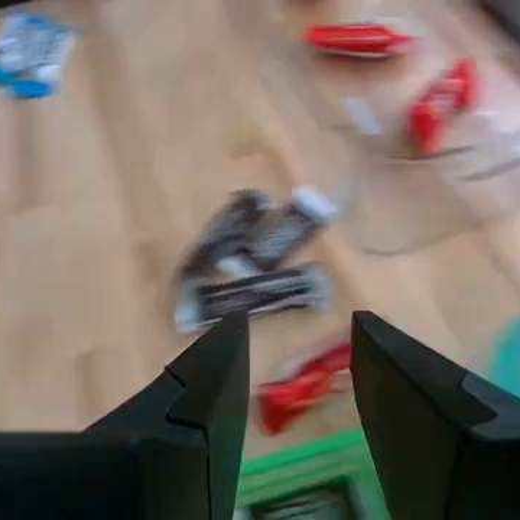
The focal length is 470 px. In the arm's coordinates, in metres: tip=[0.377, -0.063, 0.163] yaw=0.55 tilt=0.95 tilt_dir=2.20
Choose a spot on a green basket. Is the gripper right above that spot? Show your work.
Green basket: at (331, 460)
Spot straight below the gripper: (320, 443)
Error right in the picture ≈ 0.005 m
Error up in the picture ≈ -0.004 m
Picture right, in the arm's axes = (cos(yaw), sin(yaw)) = (cos(0.55), sin(0.55)) = (0.853, 0.523)
Picture up, in the arm's axes = (-sin(yaw), cos(yaw)) = (-0.523, 0.853)
Move = error right × picture right + error up × picture up = 0.005 × (0.853, 0.523) + (-0.004) × (-0.523, 0.853) = (0.006, -0.001) m
Target = tip + move = (0.377, -0.063) + (0.006, -0.001) = (0.383, -0.064) m
Length of the move = √(0.006² + (-0.001)²) = 0.006 m
Lined up (within 0.02 m)? 0.006 < 0.02, so yes
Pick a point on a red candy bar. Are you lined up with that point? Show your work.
Red candy bar: at (449, 96)
Spot straight below the gripper: (320, 443)
Error right in the picture ≈ 0.108 m
Error up in the picture ≈ 0.242 m
Picture right, in the arm's axes = (cos(yaw), sin(yaw)) = (cos(0.55), sin(0.55)) = (0.853, 0.523)
Picture up, in the arm's axes = (-sin(yaw), cos(yaw)) = (-0.523, 0.853)
Move = error right × picture right + error up × picture up = 0.108 × (0.853, 0.523) + 0.242 × (-0.523, 0.853) = (-0.034, 0.263) m
Target = tip + move = (0.377, -0.063) + (-0.034, 0.263) = (0.343, 0.200) m
Length of the move = √((-0.034)² + 0.263²) = 0.265 m
Lined up (within 0.02 m)? 0.265 ≥ 0.02, so no
